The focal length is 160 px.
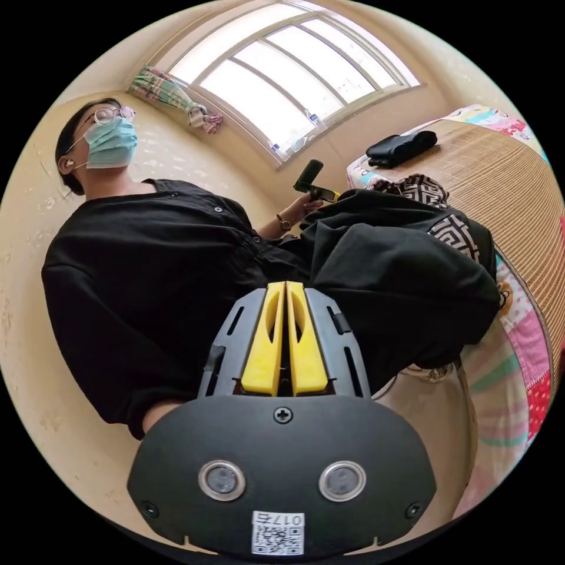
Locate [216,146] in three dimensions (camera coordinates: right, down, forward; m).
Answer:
(-0.671, -1.451, 1.235)

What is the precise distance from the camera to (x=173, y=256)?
0.701 ft

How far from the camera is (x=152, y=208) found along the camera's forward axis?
0.228 metres

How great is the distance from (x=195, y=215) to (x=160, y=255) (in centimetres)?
11.9

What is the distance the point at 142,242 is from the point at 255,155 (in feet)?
5.596

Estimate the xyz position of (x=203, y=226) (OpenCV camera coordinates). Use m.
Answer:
(-0.138, -0.109, 0.257)

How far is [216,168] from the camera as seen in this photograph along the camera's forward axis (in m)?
1.120

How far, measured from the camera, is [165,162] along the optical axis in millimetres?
691

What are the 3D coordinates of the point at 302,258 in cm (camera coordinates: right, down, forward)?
(4.3, -6.5, 35.0)

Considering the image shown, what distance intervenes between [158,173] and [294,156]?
1.247 m

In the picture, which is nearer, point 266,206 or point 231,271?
point 231,271

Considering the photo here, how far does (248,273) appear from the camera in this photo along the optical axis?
29.7cm

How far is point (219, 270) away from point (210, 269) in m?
0.015

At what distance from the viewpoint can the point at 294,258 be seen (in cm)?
34.3

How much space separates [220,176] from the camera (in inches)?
43.19

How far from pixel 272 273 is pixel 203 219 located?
176 mm

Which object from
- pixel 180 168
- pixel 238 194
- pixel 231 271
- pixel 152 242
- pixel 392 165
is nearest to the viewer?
pixel 152 242

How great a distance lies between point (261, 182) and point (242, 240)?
1.593m

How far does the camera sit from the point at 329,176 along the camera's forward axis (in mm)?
1405

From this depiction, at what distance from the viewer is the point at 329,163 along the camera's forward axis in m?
1.305

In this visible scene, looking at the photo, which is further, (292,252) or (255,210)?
(255,210)

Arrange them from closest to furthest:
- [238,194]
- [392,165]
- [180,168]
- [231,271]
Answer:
[231,271] → [392,165] → [180,168] → [238,194]

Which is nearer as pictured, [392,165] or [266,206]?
[392,165]
